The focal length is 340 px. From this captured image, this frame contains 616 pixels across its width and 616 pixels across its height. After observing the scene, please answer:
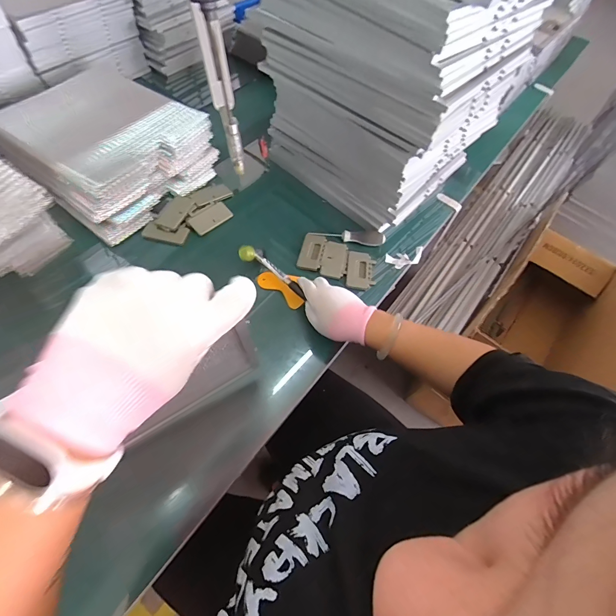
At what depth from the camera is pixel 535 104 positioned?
1.110 metres

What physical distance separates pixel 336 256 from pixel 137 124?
46.9 cm

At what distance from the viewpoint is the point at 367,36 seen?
45.0 centimetres

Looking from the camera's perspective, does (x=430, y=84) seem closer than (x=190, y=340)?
No

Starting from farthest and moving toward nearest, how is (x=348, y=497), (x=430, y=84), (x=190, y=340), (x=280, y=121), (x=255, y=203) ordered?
1. (x=255, y=203)
2. (x=280, y=121)
3. (x=430, y=84)
4. (x=348, y=497)
5. (x=190, y=340)

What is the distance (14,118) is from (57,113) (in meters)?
0.074

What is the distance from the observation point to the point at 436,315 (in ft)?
2.691

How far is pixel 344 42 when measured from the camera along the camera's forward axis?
0.476 meters

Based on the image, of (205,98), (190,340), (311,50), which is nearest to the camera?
(190,340)

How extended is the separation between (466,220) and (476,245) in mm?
100

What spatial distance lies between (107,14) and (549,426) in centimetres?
115.7

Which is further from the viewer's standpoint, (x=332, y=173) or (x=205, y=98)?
(x=205, y=98)

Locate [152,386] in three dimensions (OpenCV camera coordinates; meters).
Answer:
(-0.096, 0.049, 0.210)

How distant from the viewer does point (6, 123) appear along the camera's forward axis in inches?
25.17

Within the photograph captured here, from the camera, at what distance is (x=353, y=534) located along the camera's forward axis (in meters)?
0.272

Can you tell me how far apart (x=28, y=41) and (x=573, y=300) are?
4.723 feet

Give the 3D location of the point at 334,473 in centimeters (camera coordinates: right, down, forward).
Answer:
(2.5, 15.8, 32.3)

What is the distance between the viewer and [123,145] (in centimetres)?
65.3

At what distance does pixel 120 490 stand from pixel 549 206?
4.032 ft

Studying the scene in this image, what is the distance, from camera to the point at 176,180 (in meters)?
0.722

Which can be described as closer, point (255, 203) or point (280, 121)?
point (280, 121)

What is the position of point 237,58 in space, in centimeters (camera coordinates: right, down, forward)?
(-21.6, -76.4, 103.5)

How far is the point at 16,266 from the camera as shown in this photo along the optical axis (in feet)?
1.967
